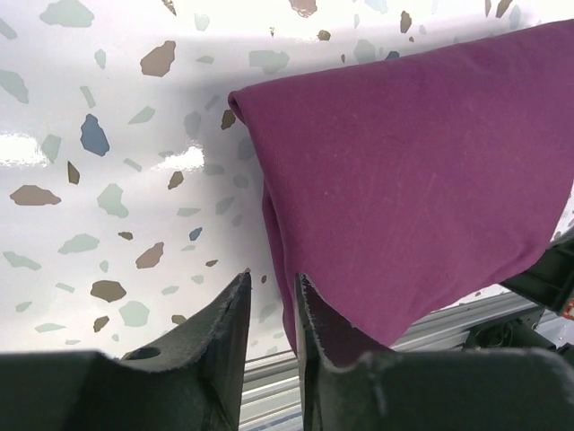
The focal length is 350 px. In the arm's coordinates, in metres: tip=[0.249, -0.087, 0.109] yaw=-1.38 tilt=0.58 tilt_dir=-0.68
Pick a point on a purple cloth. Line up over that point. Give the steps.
Purple cloth: pixel (417, 171)
Where the gripper would land: (209, 192)
Gap right in the image ≈ 0.102 m
Gap up in the image ≈ 0.023 m
Image right, in the arm's axes = (cos(yaw), sin(yaw)) = (cos(-1.38), sin(-1.38)) = (0.190, -0.982)
Image up, in the arm's axes = (-sin(yaw), cos(yaw)) = (0.982, 0.190)
Move = gap right · image right + gap up · image up = 0.102 · (0.190, -0.982) + 0.023 · (0.982, 0.190) = (0.042, -0.096) m
Goal = tip + move = (0.249, -0.087) + (0.042, -0.096) = (0.291, -0.183) m
Distance to move = √(0.042² + (-0.096)²) = 0.105 m
Already lined up (within 0.02 m)? 0.105 ≥ 0.02, so no
